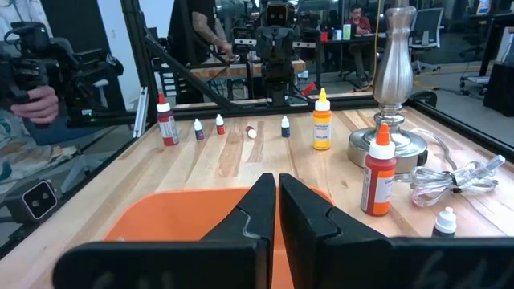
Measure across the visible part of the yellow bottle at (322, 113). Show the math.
Actual size ≈ 11.8 cm
Opposite edges: (322, 88), (322, 149)
Size in the image = 149 − 88 = 61 px
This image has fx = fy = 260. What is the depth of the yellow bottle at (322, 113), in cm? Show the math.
Depth = focal length × actual size ÷ size in the image = 260 × 11.8 ÷ 61 = 50.3 cm
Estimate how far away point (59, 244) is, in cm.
33.3
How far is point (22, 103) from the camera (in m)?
0.45
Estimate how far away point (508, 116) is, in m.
2.61
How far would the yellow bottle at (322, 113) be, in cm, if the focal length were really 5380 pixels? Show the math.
Depth = focal length × actual size ÷ size in the image = 5380 × 11.8 ÷ 61 = 1040.7 cm
